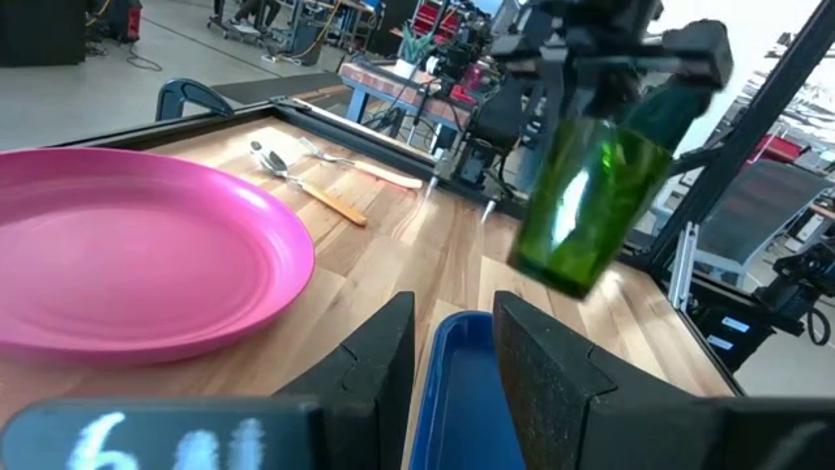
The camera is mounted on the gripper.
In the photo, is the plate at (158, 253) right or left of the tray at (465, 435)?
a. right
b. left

b.

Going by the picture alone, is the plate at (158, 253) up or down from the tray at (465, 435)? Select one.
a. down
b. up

b.

